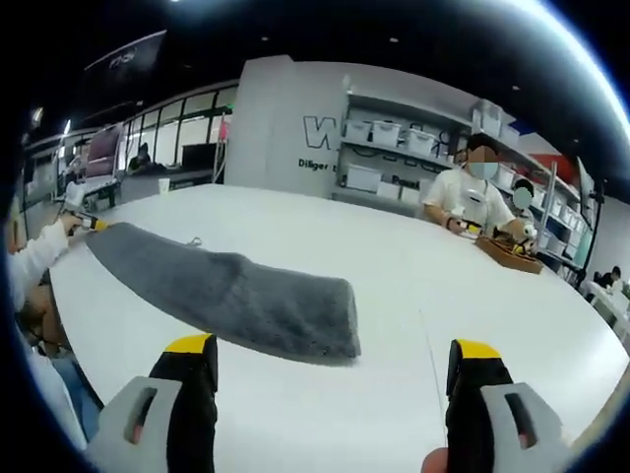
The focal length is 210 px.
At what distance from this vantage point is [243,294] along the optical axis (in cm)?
27.7

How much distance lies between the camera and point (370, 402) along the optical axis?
16.3cm

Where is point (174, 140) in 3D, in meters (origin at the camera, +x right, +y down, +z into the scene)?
(-3.457, -2.414, 3.393)

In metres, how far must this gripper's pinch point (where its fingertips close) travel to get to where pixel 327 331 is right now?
0.12

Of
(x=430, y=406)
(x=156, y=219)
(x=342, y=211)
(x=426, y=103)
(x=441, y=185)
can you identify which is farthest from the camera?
(x=426, y=103)

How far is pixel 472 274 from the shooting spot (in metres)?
0.50

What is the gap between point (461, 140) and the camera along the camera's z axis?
217.8 cm

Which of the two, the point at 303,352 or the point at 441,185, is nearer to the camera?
the point at 303,352

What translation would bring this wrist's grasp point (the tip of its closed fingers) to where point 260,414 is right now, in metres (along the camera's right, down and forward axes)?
(-0.070, 0.096, 0.007)

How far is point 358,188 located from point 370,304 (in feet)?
7.29

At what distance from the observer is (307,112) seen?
2485 mm

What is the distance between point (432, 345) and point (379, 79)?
3.15 metres

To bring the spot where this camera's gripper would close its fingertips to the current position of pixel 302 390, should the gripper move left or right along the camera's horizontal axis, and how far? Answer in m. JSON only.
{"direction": "left", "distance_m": 0.034}

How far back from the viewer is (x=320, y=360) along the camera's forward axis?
21.0cm

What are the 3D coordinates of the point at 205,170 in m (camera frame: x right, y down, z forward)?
(-1.769, -1.099, 2.560)

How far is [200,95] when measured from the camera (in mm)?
2969

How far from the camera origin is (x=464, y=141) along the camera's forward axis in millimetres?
2169

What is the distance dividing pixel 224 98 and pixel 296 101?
1.86m

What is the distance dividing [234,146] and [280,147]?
2.370 ft

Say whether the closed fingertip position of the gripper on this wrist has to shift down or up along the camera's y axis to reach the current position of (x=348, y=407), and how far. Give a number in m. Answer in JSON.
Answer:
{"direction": "down", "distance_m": 0.101}

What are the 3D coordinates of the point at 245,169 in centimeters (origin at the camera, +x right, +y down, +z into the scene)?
(-117.9, -111.7, 277.9)

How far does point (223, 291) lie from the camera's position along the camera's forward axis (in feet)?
0.91

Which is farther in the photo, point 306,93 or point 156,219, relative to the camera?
point 306,93

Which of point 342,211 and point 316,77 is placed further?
point 316,77

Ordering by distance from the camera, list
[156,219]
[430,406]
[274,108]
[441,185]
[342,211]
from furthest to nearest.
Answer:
[274,108], [441,185], [342,211], [156,219], [430,406]

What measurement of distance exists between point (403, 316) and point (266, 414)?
9.72 inches

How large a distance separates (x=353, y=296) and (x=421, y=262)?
299 millimetres
